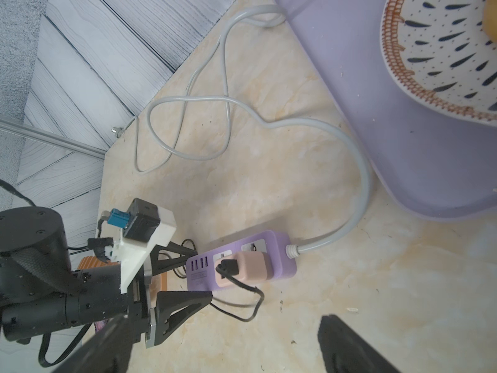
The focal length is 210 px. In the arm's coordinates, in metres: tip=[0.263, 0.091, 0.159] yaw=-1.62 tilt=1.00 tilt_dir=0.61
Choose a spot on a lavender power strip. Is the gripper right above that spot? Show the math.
Lavender power strip: pixel (270, 241)
Spot straight below the gripper: (334, 282)
Gap right in the image ≈ -0.049 m
Gap up in the image ≈ 0.036 m
Image right, in the arm's axes = (cos(yaw), sin(yaw)) = (cos(-1.62), sin(-1.62)) = (-0.049, -0.999)
Image up, in the arm's axes = (-sin(yaw), cos(yaw)) = (0.999, -0.049)
Move = gap right · image right + gap up · image up = -0.049 · (-0.049, -0.999) + 0.036 · (0.999, -0.049) = (0.038, 0.047) m
Goal = tip + move = (0.263, 0.091) + (0.038, 0.047) = (0.301, 0.138) m
Length of the move = √(0.038² + 0.047²) = 0.060 m
Lined up (within 0.02 m)? 0.060 ≥ 0.02, so no
